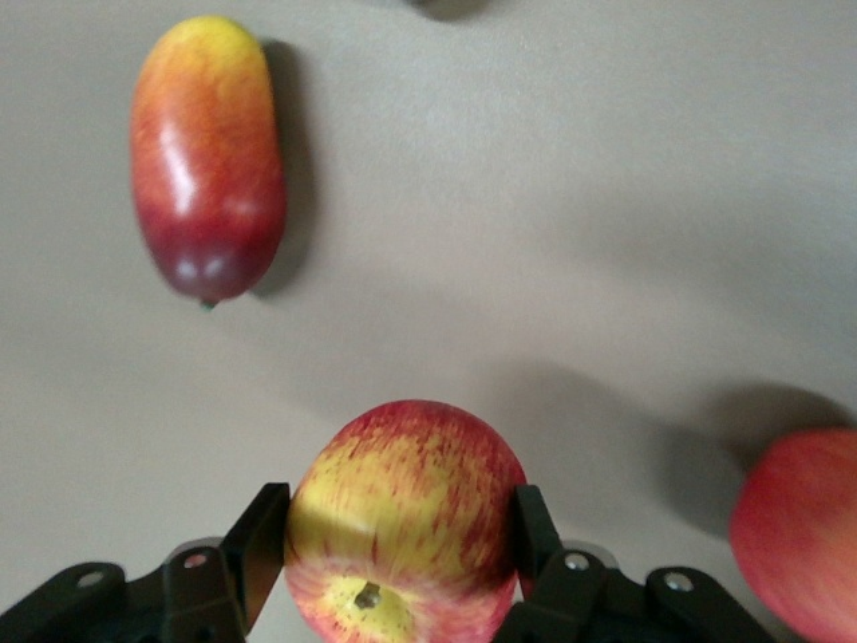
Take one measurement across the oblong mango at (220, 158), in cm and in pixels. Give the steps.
Physical span ≈ 6.1 cm
Endpoints: (131, 171), (280, 150)
Apparent span = sqrt((280 - 131)^2 + (171 - 150)^2) = 150 px
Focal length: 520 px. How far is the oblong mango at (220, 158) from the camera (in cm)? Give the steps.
Depth = focal length * physical span / apparent span = 520 * 6.1 / 150 = 21.1 cm
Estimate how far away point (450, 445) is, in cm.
14.5
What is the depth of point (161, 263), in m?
0.225
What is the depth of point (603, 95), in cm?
20.2
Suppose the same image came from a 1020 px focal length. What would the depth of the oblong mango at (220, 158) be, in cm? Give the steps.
Depth = focal length * physical span / apparent span = 1020 * 6.1 / 150 = 41.5 cm
